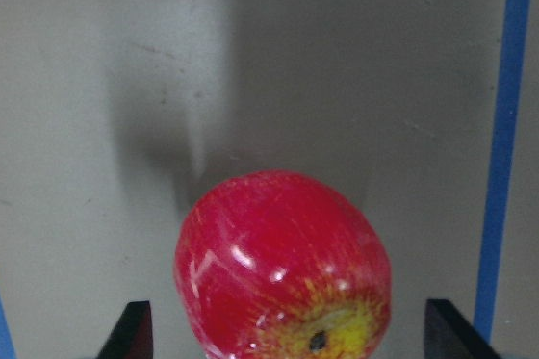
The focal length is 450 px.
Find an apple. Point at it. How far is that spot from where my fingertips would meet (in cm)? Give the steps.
Where the fingertips would meet: pixel (290, 306), depth ≈ 16.0 cm
Apple: pixel (282, 267), depth ≈ 14.1 cm
Ahead = object depth - fingertip depth = 14.1 - 16.0 = -1.9 cm
Right of the fingertips ≈ -0.4 cm
Down from the fingertips ≈ -1.9 cm
Distance = sqrt(ahead^2 + right^2 + down^2) = sqrt((-1.9)^2 + (-0.4)^2 + (-1.9)^2) = 2.7 cm
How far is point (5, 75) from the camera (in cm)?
18.2
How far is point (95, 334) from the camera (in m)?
0.222
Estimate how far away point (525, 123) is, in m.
0.194
